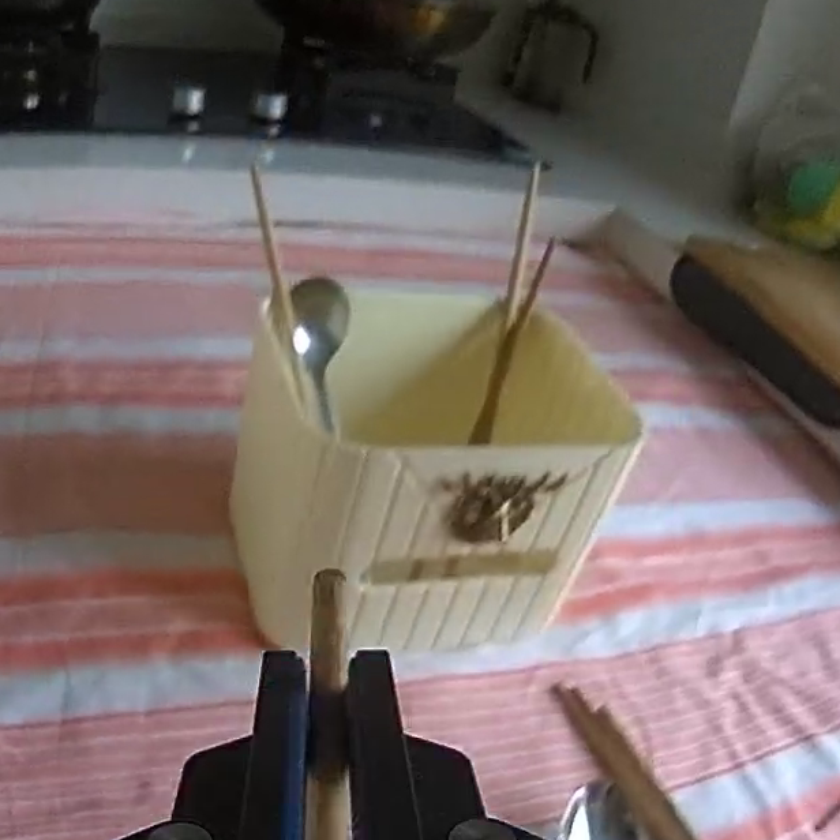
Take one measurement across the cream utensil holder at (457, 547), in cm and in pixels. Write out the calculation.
Actual size ≈ 17.6 cm
Edge pixels: (421, 651), (451, 296)
Size in pixels = √((451 − 421)² + (651 − 296)²) = 356 px
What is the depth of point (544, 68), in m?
1.18
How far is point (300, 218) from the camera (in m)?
0.74
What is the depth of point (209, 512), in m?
0.44
